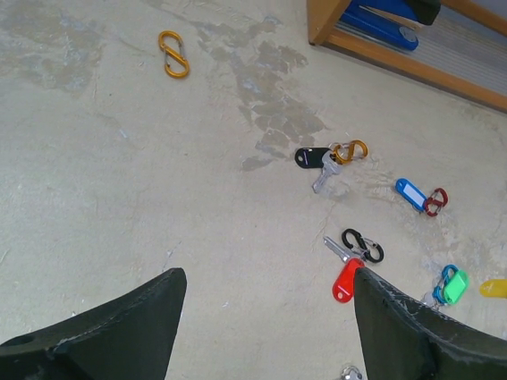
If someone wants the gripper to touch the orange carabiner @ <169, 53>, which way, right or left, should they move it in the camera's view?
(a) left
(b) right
(a)
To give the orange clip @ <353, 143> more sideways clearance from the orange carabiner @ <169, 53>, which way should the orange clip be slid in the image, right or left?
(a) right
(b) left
(a)
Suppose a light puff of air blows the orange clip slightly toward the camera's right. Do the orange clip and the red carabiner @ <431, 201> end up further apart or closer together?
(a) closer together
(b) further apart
(a)
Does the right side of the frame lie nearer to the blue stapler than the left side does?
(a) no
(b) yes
(b)
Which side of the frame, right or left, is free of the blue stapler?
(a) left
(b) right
(a)
